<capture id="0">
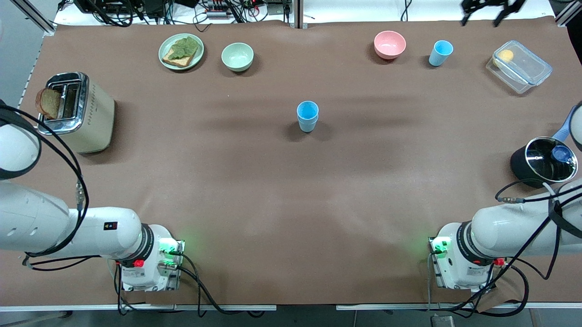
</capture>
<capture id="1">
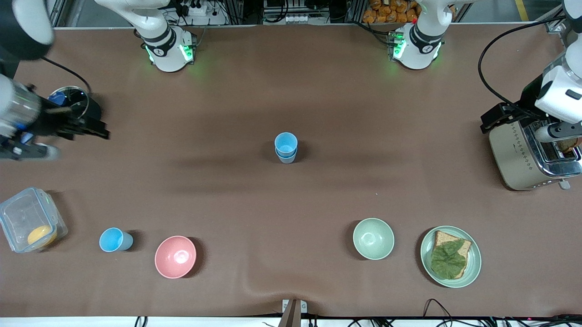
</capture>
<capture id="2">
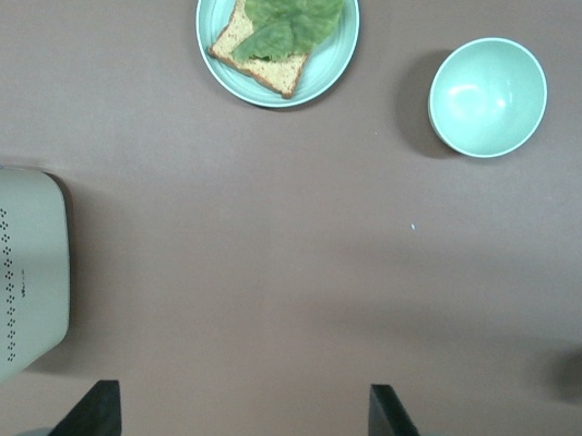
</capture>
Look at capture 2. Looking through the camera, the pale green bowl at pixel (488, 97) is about 53 cm away.
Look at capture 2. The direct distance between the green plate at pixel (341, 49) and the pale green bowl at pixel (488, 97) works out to 19 cm.
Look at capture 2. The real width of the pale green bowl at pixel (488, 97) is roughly 14 cm.
